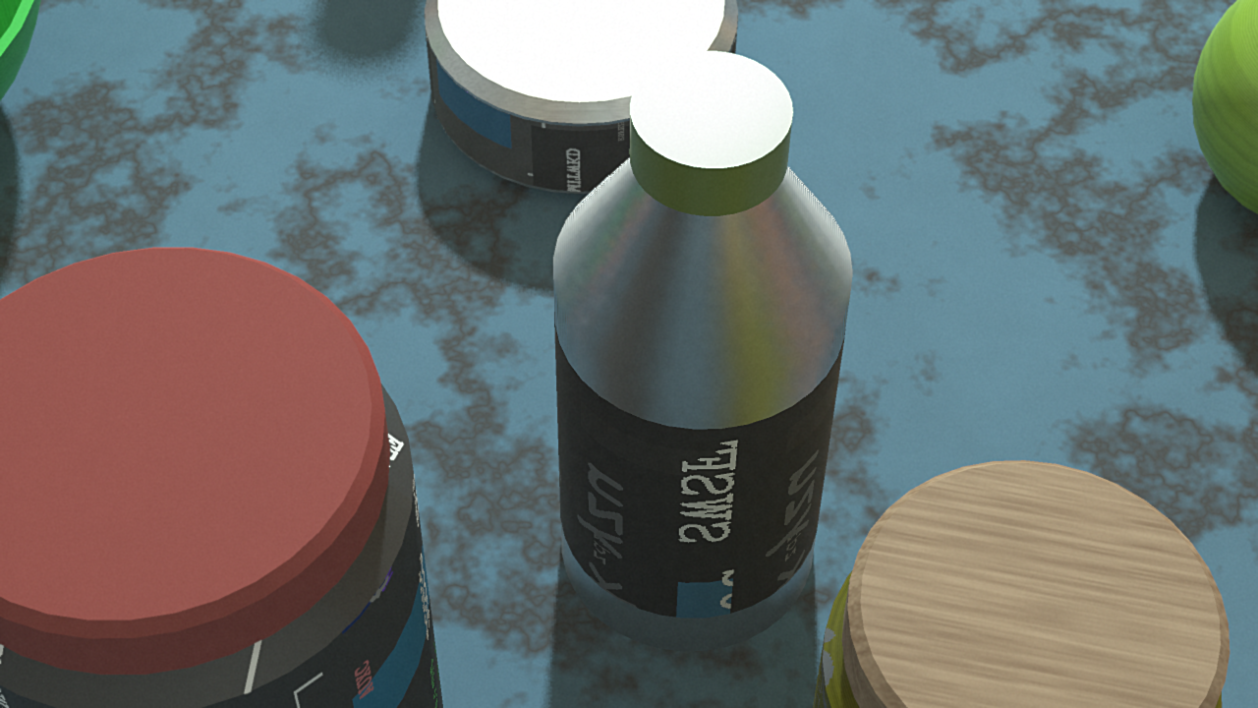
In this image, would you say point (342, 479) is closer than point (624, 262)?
Yes

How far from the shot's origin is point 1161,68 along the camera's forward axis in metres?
0.60

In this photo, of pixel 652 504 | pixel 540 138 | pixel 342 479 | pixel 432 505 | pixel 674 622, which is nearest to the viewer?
pixel 342 479

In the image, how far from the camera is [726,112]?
1.275 feet

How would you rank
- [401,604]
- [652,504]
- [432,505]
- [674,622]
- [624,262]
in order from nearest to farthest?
[401,604] < [624,262] < [652,504] < [674,622] < [432,505]

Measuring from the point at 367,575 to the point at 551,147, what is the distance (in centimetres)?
23.1

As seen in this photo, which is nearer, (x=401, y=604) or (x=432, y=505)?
(x=401, y=604)

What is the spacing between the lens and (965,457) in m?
0.52

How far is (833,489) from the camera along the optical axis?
20.26 inches

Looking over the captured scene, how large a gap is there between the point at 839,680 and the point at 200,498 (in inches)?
4.56

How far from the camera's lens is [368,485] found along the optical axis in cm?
33.4

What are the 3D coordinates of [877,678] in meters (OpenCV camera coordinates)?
(0.041, 0.054, 0.350)

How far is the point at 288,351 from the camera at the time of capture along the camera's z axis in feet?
1.14

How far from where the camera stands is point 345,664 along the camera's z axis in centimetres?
34.6

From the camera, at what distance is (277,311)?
35.3 centimetres

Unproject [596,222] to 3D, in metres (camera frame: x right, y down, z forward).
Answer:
(-0.006, -0.026, 0.412)

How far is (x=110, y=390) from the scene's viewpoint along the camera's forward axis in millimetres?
343

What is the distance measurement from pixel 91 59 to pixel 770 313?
280mm

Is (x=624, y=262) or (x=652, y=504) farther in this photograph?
(x=652, y=504)

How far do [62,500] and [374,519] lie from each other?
0.161 feet

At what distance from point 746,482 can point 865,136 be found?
0.18m

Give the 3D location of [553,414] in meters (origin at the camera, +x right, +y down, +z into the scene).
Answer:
(-0.019, 0.015, 0.528)

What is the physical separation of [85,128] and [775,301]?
0.858ft
